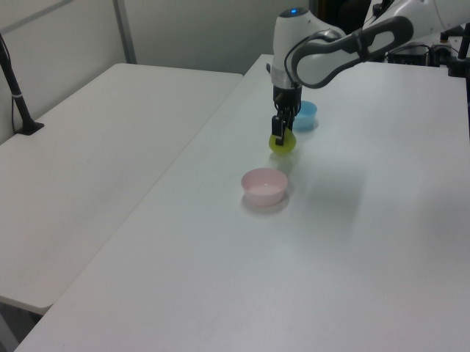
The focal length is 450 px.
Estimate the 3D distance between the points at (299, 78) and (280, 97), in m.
0.158
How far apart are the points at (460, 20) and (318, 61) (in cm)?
27.9
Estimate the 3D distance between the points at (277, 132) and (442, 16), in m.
0.477
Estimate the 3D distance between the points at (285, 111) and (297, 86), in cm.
8.5
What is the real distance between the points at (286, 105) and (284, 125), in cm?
6.2
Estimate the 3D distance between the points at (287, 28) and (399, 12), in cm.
25.1
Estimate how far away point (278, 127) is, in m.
1.174
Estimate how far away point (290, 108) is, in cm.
120.3
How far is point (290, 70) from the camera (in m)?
1.088
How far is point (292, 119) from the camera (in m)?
1.258
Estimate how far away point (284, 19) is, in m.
1.026
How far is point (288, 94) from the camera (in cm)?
113.8
